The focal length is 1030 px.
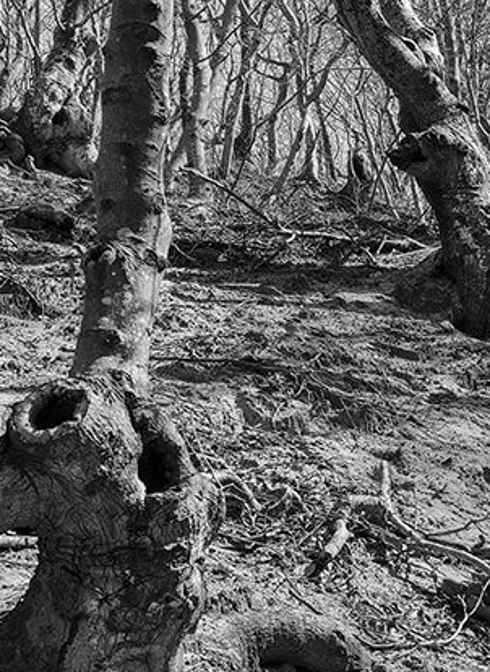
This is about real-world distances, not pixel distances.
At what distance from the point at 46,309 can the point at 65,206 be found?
83.4 inches

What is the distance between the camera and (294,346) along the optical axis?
4908mm

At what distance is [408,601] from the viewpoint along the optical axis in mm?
3257

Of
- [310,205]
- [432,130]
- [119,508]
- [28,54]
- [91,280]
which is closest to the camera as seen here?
[119,508]

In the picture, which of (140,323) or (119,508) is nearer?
(119,508)

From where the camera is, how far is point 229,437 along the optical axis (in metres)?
4.03

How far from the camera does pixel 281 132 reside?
21.0 metres

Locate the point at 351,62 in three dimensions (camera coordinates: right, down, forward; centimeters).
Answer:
(146, -377, 1405)

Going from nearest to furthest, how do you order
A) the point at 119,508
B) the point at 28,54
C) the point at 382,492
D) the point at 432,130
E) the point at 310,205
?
1. the point at 119,508
2. the point at 382,492
3. the point at 432,130
4. the point at 310,205
5. the point at 28,54

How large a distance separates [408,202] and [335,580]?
10.3 meters

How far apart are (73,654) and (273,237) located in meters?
5.02

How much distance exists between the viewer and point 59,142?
816 cm

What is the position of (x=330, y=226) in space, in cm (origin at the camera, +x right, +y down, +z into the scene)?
(63, -80, 752)

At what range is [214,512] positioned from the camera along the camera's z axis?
2184 millimetres

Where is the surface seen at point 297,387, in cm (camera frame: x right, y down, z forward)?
(23, 22, 447)

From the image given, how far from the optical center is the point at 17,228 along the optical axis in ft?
20.0

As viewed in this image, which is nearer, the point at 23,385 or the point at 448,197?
the point at 23,385

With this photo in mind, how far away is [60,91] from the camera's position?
8.21 metres

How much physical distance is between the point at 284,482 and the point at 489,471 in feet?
3.38

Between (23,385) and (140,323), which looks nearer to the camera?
(140,323)

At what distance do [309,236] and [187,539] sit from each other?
15.8 ft

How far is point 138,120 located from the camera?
8.40ft

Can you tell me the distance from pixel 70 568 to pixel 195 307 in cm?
321
